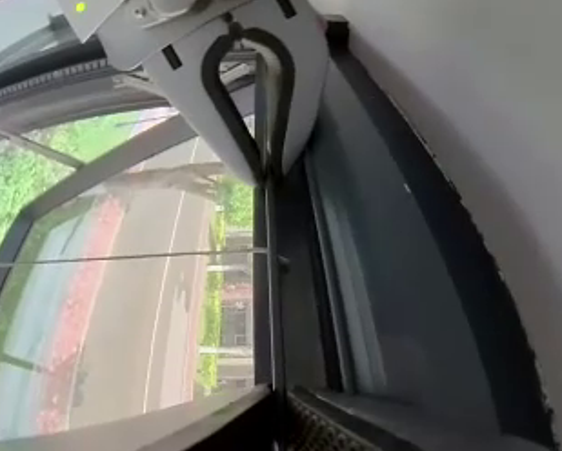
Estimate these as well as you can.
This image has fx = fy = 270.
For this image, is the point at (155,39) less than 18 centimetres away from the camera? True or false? True.
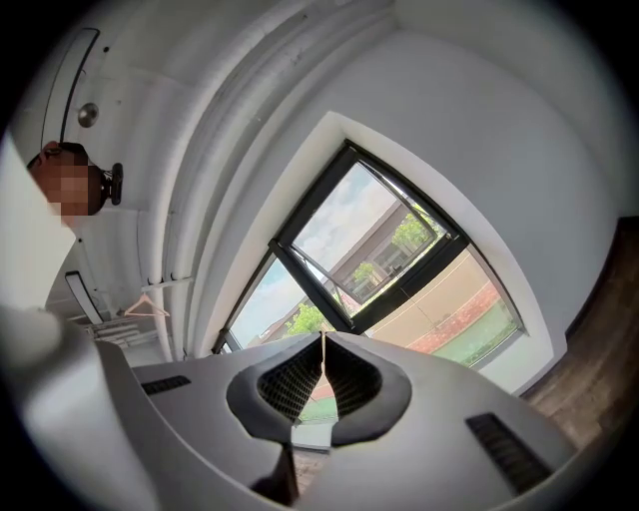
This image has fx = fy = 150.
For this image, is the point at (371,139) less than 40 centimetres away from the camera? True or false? False.
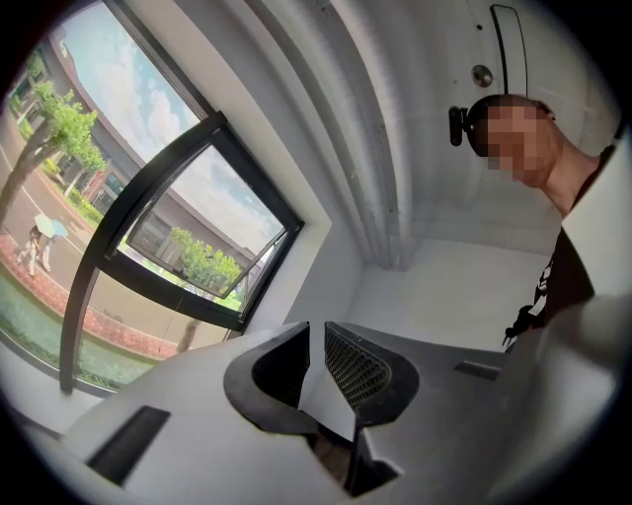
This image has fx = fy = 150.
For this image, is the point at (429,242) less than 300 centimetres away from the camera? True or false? True.
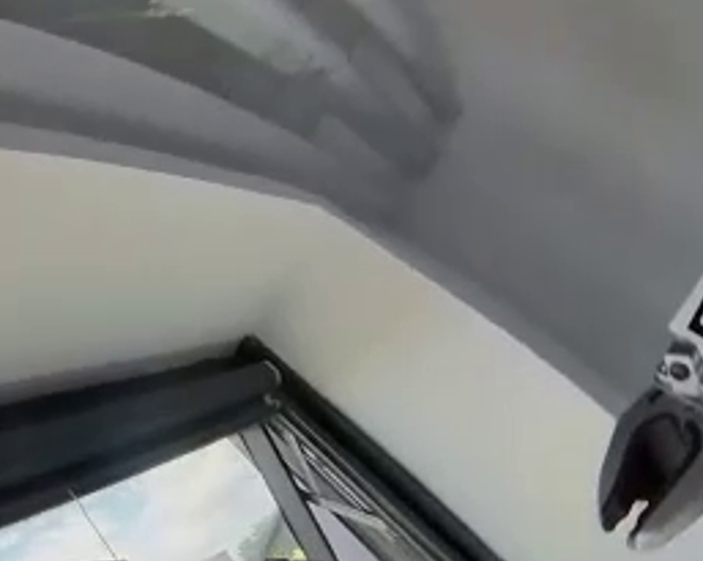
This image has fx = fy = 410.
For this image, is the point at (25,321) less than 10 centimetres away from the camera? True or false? False.
